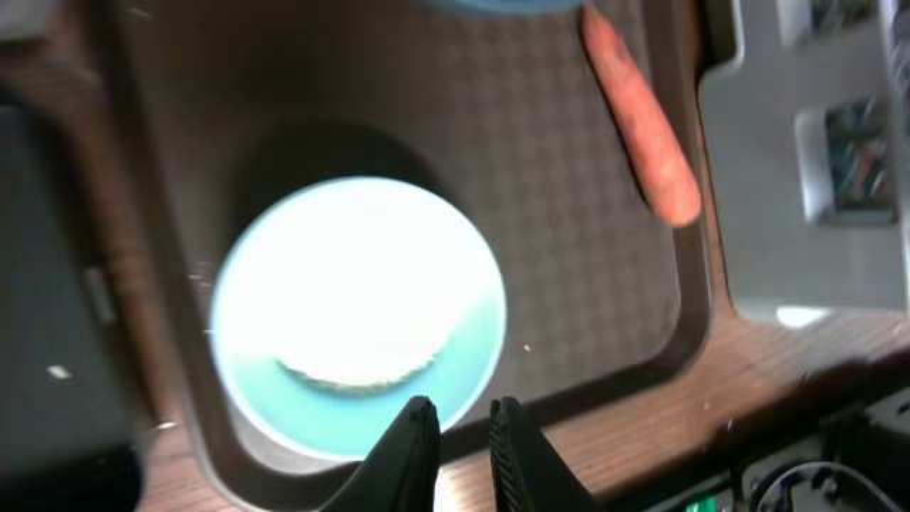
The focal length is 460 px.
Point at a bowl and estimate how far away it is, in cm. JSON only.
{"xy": [361, 265], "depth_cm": 22.6}
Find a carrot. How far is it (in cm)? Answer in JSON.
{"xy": [656, 154], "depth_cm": 26.0}
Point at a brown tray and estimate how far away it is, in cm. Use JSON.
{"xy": [279, 94], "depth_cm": 21.9}
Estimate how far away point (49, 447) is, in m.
0.200
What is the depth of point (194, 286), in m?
0.213
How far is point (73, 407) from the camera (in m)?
0.202
